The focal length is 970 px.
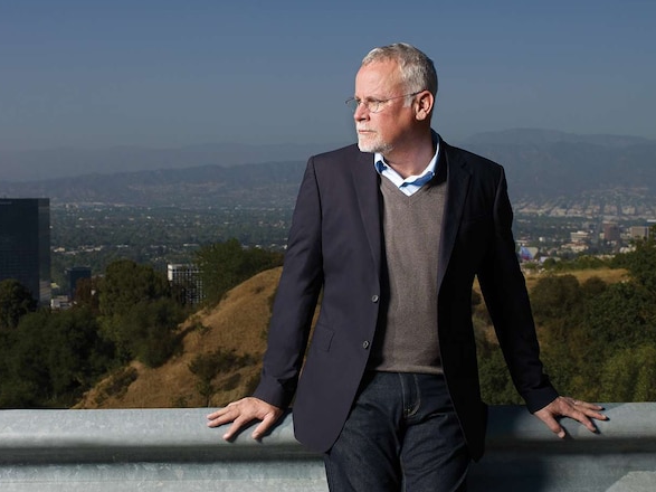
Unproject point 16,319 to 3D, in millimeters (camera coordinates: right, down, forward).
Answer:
(-17903, 4203, 54461)

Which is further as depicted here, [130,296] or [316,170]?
[130,296]

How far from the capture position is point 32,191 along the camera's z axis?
7627cm

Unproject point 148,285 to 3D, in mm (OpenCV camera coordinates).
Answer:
(-10370, 2286, 55133)

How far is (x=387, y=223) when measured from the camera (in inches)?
85.6

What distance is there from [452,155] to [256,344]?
49.2 meters

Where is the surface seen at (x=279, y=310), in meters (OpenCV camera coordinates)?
(-0.11, 0.14, 2.17)

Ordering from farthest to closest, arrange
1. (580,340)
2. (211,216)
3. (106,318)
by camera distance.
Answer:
(211,216) > (106,318) > (580,340)

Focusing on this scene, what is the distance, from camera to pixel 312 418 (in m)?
2.05

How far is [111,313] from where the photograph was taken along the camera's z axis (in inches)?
2151

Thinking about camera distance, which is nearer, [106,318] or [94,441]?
[94,441]

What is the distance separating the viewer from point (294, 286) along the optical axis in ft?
7.07

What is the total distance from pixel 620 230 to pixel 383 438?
202ft

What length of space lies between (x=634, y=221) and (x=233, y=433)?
211 ft

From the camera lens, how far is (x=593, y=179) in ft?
257

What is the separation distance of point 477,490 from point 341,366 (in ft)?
1.33

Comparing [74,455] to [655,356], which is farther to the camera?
[655,356]

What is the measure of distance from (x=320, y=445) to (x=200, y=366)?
155 feet

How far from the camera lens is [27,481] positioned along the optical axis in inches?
76.6

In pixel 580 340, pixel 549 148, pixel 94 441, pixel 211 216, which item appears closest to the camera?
pixel 94 441

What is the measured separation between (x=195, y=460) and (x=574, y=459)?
0.82 metres

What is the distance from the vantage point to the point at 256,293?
5342cm

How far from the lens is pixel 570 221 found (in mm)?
63088
